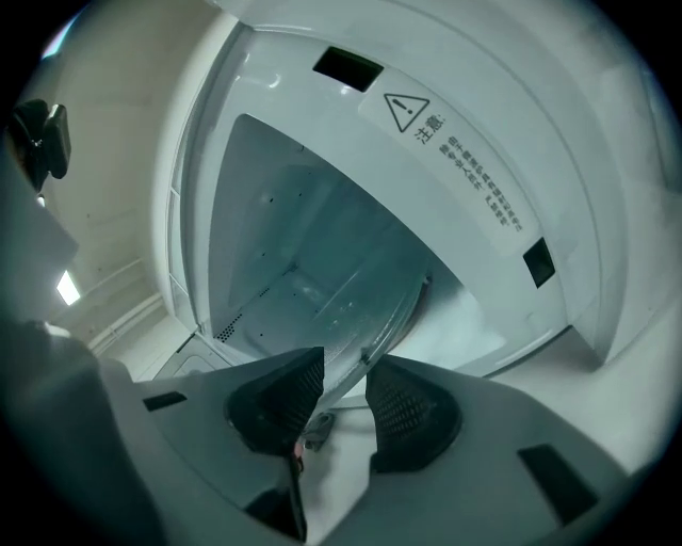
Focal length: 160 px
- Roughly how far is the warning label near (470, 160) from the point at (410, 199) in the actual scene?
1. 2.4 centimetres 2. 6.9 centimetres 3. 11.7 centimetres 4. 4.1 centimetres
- 1
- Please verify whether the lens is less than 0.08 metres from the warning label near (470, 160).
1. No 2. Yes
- 2
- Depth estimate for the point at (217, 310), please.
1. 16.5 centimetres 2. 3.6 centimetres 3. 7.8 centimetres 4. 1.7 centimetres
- 1
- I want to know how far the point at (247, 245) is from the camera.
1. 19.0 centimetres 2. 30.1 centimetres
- 1
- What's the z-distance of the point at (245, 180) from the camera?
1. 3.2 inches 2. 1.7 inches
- 1
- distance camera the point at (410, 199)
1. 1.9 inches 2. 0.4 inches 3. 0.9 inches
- 1
